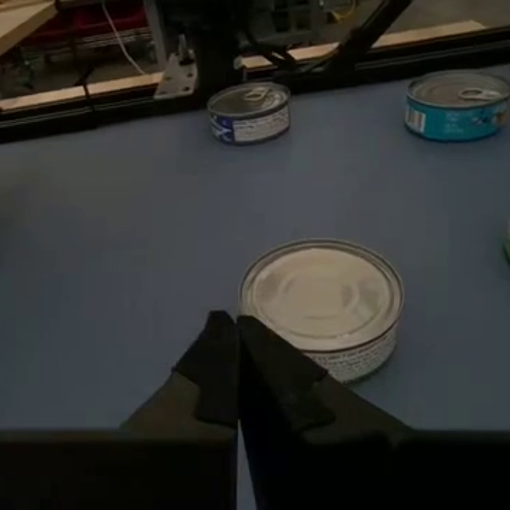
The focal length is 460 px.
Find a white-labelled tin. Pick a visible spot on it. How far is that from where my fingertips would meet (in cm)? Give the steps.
Where the fingertips would meet: pixel (243, 339), depth ≈ 11.0 cm
White-labelled tin: pixel (325, 306), depth ≈ 23.7 cm
Ahead = object depth - fingertip depth = 23.7 - 11.0 = 12.7 cm
Right of the fingertips ≈ 5.4 cm
Down from the fingertips ≈ 0.5 cm
Straight-line distance = sqrt(ahead^2 + right^2 + down^2) = sqrt(12.7^2 + 5.4^2 + 0.5^2) = 13.8 cm
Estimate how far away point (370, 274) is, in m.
0.245
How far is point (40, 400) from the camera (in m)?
0.264
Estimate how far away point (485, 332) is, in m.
0.244
